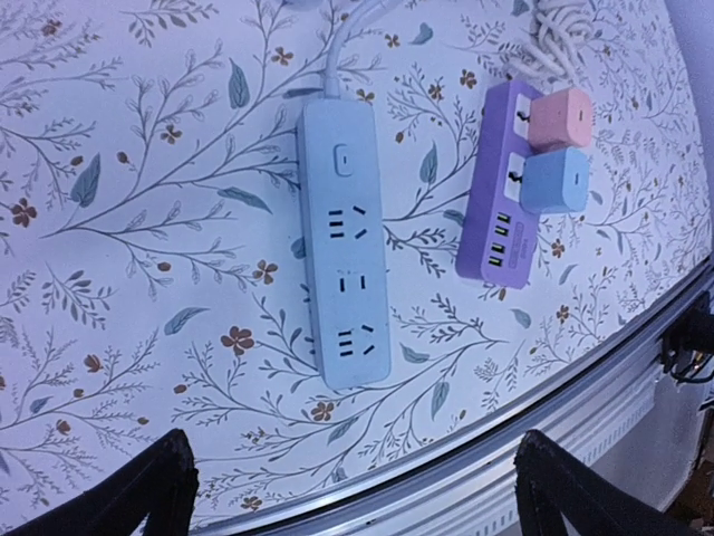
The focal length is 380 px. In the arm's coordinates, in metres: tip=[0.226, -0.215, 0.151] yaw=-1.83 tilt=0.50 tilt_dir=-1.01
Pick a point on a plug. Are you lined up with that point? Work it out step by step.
Plug: pixel (340, 189)
Where the gripper would land: (272, 329)
Error right in the image ≈ 0.036 m
Error up in the image ≈ 0.084 m
Image right, in the arm's axes = (cos(yaw), sin(yaw)) = (cos(-1.83), sin(-1.83)) = (-0.256, -0.967)
Image up, in the arm's axes = (-sin(yaw), cos(yaw)) = (0.967, -0.256)
Move = error right × image right + error up × image up = 0.036 × (-0.256, -0.967) + 0.084 × (0.967, -0.256) = (0.072, -0.056) m
Target = tip + move = (0.226, -0.215) + (0.072, -0.056) = (0.298, -0.271) m
Length of the move = √(0.072² + (-0.056)²) = 0.091 m
Lined up (within 0.02 m)? 0.091 ≥ 0.02, so no
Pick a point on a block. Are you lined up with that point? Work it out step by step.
Block: pixel (561, 116)
Where the gripper would land: (272, 329)
Error right in the image ≈ 0.180 m
Error up in the image ≈ 0.142 m
Image right, in the arm's axes = (cos(yaw), sin(yaw)) = (cos(-1.83), sin(-1.83)) = (-0.256, -0.967)
Image up, in the arm's axes = (-sin(yaw), cos(yaw)) = (0.967, -0.256)
Move = error right × image right + error up × image up = 0.180 × (-0.256, -0.967) + 0.142 × (0.967, -0.256) = (0.091, -0.210) m
Target = tip + move = (0.226, -0.215) + (0.091, -0.210) = (0.317, -0.425) m
Length of the move = √(0.091² + (-0.210)²) = 0.229 m
Lined up (within 0.02 m)? 0.229 ≥ 0.02, so no
